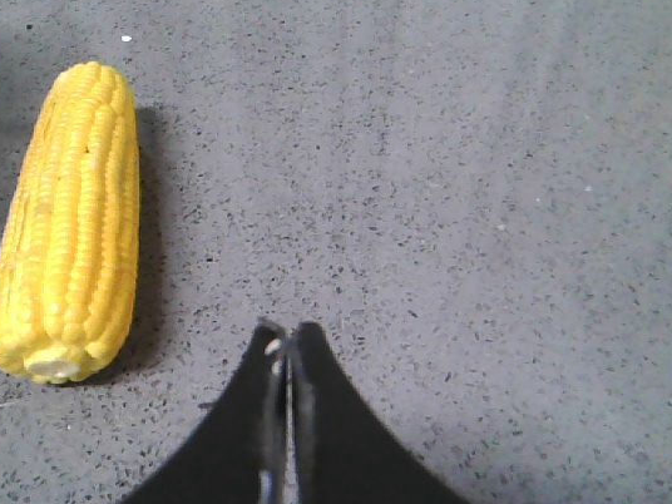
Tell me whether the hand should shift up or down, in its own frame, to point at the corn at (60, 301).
It's down in the gripper's frame.
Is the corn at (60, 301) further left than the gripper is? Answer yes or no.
yes
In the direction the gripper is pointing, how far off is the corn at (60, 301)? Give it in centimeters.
Close to 8 centimeters.
